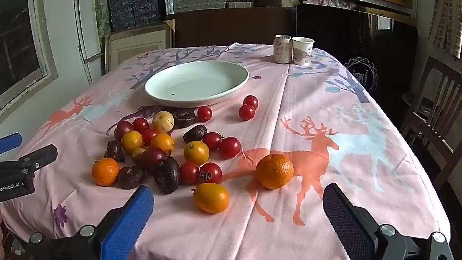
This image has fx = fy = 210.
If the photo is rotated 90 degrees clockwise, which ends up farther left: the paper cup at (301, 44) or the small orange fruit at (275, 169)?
the small orange fruit

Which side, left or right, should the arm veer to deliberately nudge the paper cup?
right

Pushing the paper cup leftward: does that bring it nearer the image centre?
yes

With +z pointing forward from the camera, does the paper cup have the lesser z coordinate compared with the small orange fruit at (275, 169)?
no

